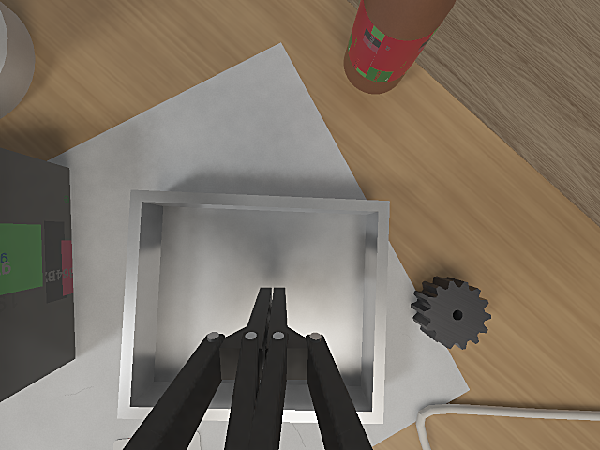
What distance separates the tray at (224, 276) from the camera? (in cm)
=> About 17.7 centimetres.
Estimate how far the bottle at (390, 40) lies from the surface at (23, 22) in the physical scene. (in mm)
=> About 235 millimetres.
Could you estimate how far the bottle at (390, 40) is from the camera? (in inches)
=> About 5.4 inches.
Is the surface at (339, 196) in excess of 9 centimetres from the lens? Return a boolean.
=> True
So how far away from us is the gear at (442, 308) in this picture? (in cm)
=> About 16.5 centimetres.
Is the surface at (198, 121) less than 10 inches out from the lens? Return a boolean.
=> True
